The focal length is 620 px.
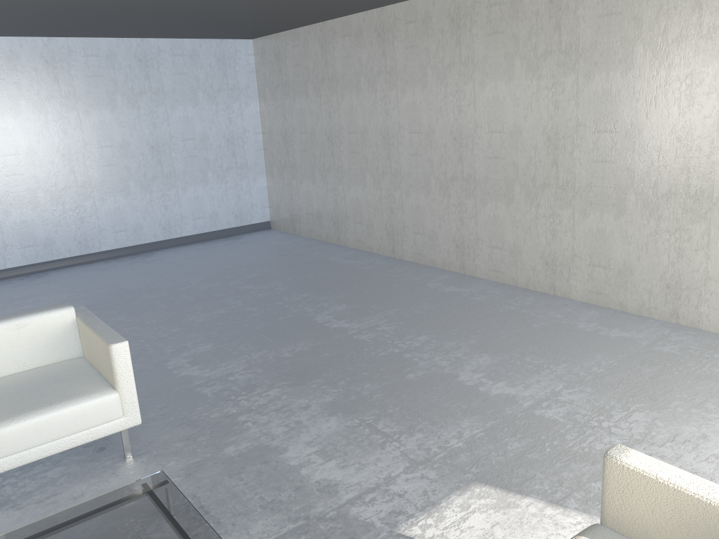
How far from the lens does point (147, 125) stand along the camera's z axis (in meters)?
7.43

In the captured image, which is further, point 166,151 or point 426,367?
point 166,151

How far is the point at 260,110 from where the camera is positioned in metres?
8.27

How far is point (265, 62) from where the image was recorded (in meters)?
7.92

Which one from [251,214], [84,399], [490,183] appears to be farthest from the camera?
[251,214]

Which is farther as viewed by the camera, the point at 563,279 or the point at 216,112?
the point at 216,112

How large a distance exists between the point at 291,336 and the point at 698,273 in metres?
2.82

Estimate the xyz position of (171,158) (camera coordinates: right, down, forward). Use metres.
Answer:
(-2.32, -1.36, 7.68)

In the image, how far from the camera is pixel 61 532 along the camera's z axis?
7.33 ft

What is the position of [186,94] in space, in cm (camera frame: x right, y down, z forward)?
(-213, -215, 766)

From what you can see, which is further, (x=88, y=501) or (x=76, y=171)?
(x=76, y=171)

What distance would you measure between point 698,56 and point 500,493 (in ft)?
9.84

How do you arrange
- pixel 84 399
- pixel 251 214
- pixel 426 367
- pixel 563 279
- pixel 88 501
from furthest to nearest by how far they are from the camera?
pixel 251 214 → pixel 563 279 → pixel 426 367 → pixel 84 399 → pixel 88 501

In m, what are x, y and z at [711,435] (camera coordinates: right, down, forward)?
(1.66, 0.78, 2.93)

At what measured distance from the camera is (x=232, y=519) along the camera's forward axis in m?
2.54

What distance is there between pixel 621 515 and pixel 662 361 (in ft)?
7.39

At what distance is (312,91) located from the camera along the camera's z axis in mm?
7222

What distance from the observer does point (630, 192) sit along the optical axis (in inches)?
173

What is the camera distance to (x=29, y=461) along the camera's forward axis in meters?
2.76

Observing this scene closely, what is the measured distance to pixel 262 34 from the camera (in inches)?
298

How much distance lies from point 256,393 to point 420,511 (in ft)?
4.75

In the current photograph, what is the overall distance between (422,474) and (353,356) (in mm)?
1417

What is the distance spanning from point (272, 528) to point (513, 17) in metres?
4.14
